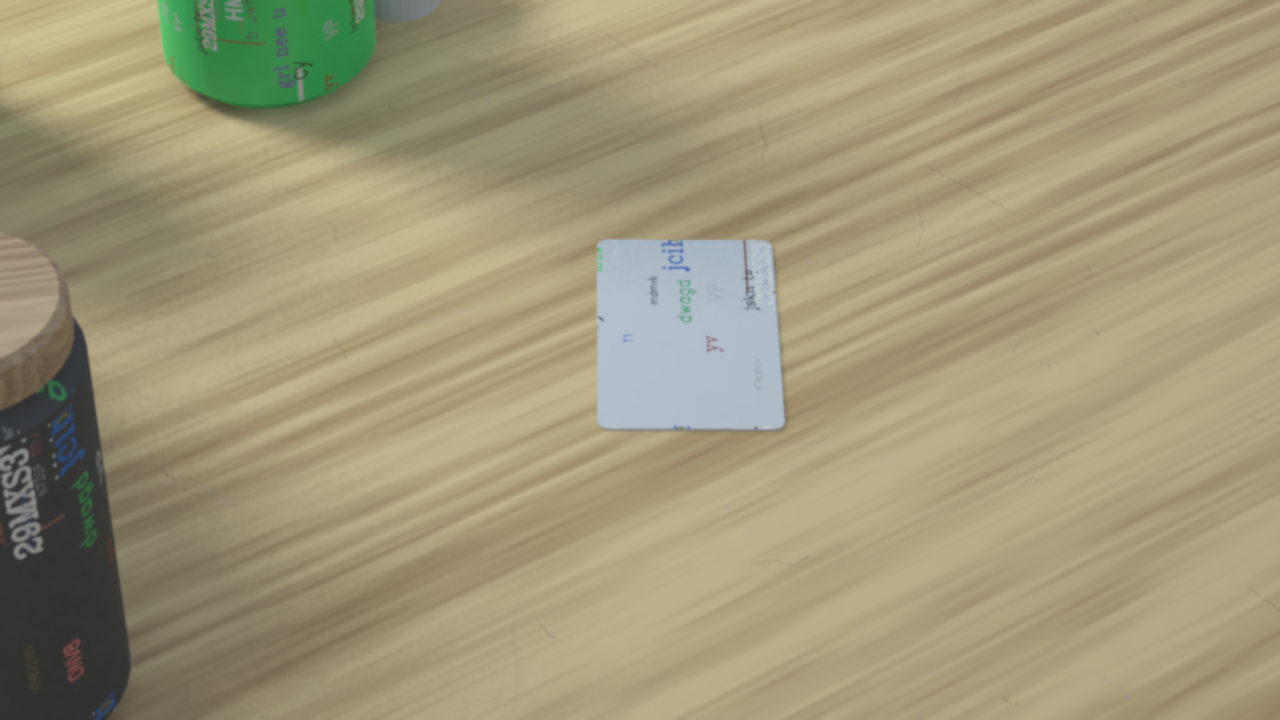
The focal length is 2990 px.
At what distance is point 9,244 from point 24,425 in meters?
0.05

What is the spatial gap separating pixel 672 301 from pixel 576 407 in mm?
55

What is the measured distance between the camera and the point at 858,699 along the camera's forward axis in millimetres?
784

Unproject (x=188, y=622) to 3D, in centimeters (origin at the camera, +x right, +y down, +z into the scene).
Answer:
(-12.1, 7.0, 80.1)

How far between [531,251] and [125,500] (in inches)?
6.19

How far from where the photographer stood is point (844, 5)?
102.3cm

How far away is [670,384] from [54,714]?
0.708 ft

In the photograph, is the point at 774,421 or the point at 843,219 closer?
the point at 774,421

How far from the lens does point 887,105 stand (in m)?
0.98

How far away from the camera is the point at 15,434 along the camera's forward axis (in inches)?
27.10

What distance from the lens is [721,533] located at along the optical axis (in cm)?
83.0

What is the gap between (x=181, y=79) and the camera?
97.3 cm

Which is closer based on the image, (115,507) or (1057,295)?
(115,507)

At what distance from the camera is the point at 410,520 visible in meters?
0.83

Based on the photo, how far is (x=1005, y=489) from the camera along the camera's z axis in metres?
0.84

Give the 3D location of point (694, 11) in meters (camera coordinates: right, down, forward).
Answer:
(0.019, -0.119, 1.019)

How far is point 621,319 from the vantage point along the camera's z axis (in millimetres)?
896

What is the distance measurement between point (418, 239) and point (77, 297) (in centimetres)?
10.5

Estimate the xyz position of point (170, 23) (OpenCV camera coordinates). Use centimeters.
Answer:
(-15.1, -10.8, 96.2)

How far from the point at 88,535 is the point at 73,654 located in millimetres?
34
